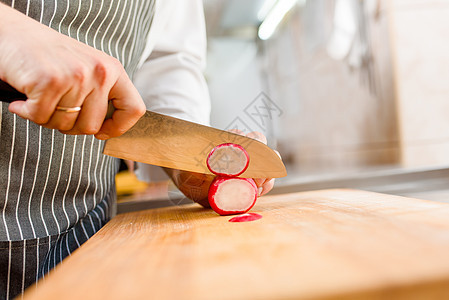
(1) If I'm looking through this camera, how far away is the sliced radish located at (232, 195)? Tell me briefly.
Solution: About 413 mm.
(2) Say whether the spot at pixel (64, 208) is located less than 900 mm from the camera that shot this. (Y/N)
Solution: Y
(3) Find the distance between the spot at pixel (50, 100) and the camera. Tell me briefly.
Solution: Roughly 316 mm.
(4) Identify whichever of the spot at pixel (95, 41) and the spot at pixel (198, 97) lies farther from the camera. Tell me briefly.
Solution: The spot at pixel (198, 97) sits farther back.
(5) Please compute the straight-line distance between the spot at pixel (64, 208) and the sliced radish located at (232, 195). Tell me briefly.
Solution: The distance is about 124 mm.
(6) What is the distance between the spot at pixel (50, 100) and the spot at pixel (95, 41), measured point to point? Tell me briefly.
Solution: Just about 133 mm.
